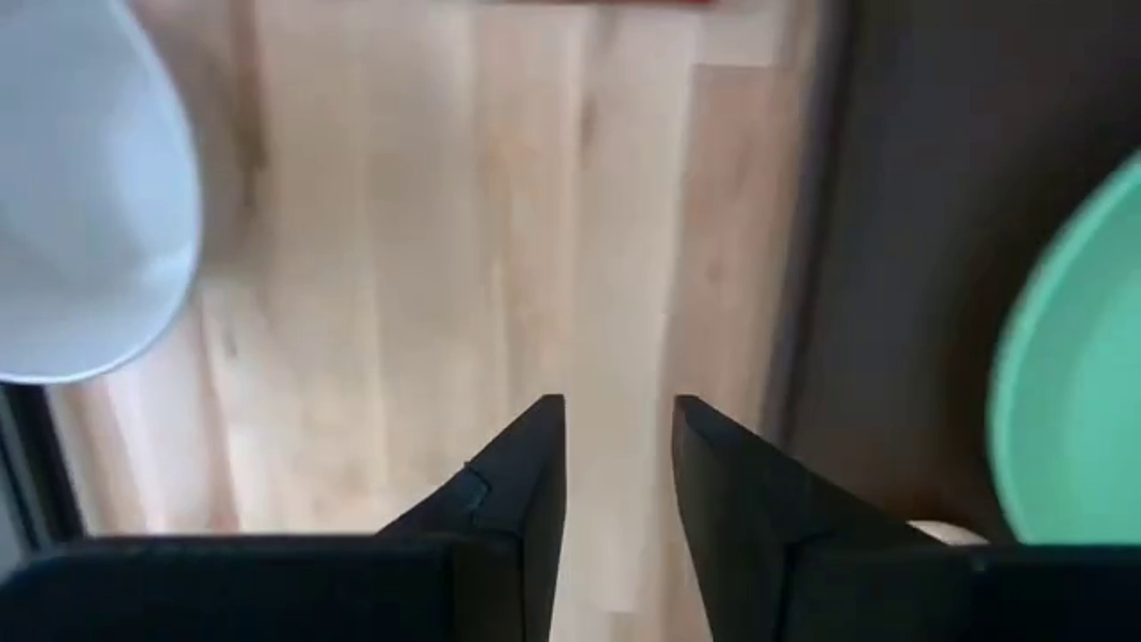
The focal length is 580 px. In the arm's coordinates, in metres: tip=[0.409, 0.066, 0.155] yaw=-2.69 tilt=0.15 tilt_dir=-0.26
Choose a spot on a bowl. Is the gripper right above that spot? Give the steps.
Bowl: pixel (90, 197)
Going straight down, the gripper lands at: (639, 284)
Gap right in the image ≈ -0.253 m
Gap up in the image ≈ 0.039 m
Image right, in the arm's axes = (cos(yaw), sin(yaw)) = (cos(-2.69), sin(-2.69)) = (-0.900, -0.436)
Image up, in the arm's axes = (-sin(yaw), cos(yaw)) = (0.436, -0.900)
Move = gap right × image right + gap up × image up = -0.253 × (-0.900, -0.436) + 0.039 × (0.436, -0.900) = (0.245, 0.075) m
New position = tip + move = (0.409, 0.066) + (0.245, 0.075) = (0.654, 0.141) m
Length of the move = √(0.245² + 0.075²) = 0.256 m
Lined up (within 0.02 m)? 0.256 ≥ 0.02, so no
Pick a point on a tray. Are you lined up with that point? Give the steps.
Tray: pixel (892, 268)
Going straight down, the gripper lands at: (639, 284)
Gap right in the image ≈ 0.106 m
Gap up in the image ≈ 0.008 m
Image right, in the arm's axes = (cos(yaw), sin(yaw)) = (cos(-2.69), sin(-2.69)) = (-0.900, -0.436)
Image up, in the arm's axes = (-sin(yaw), cos(yaw)) = (0.436, -0.900)
Move = gap right × image right + gap up × image up = 0.106 × (-0.900, -0.436) + 0.008 × (0.436, -0.900) = (-0.092, -0.053) m
New position = tip + move = (0.409, 0.066) + (-0.092, -0.053) = (0.317, 0.013) m
Length of the move = √((-0.092)² + (-0.053)²) = 0.106 m
Lined up (within 0.02 m)? 0.106 ≥ 0.02, so no
